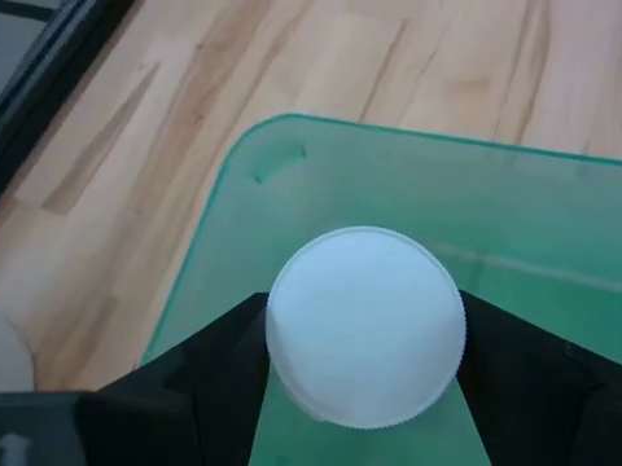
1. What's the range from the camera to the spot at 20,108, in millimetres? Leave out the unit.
231
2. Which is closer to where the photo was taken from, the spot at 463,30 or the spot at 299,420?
spot at 299,420
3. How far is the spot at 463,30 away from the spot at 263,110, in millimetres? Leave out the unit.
106
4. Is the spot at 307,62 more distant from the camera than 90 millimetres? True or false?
True
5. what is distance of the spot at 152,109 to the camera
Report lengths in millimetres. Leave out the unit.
232
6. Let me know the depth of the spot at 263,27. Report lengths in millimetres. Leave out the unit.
238
